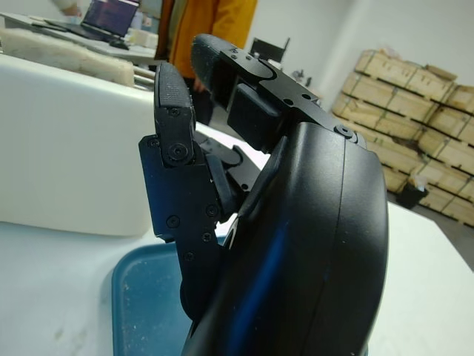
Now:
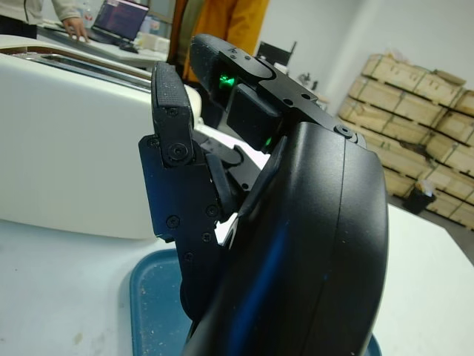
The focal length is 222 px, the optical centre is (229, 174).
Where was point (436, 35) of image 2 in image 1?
[428, 30]
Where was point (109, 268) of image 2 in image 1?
[92, 265]
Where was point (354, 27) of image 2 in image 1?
[347, 24]
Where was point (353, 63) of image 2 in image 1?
[346, 59]
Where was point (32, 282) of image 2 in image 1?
[13, 279]
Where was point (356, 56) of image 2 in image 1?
[349, 53]
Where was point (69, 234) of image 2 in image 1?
[51, 231]
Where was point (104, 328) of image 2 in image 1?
[84, 324]
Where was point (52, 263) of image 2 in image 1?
[33, 260]
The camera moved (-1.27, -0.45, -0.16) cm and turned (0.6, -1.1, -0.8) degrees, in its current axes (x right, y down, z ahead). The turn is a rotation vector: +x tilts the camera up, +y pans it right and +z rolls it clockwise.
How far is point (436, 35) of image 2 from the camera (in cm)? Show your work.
Same point in image 1: (428, 30)
Lens distortion: too large to triangulate
Depth ≈ 261.5 cm
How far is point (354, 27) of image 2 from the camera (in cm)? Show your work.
Same point in image 1: (347, 24)
Lens distortion: small
Without the rotation = (347, 24) rotated by (-0.6, 1.1, 0.8) degrees = (354, 28)
Disparity in y = 28 - 27 = 1 px, too small to triangulate
Depth ≈ 293.9 cm
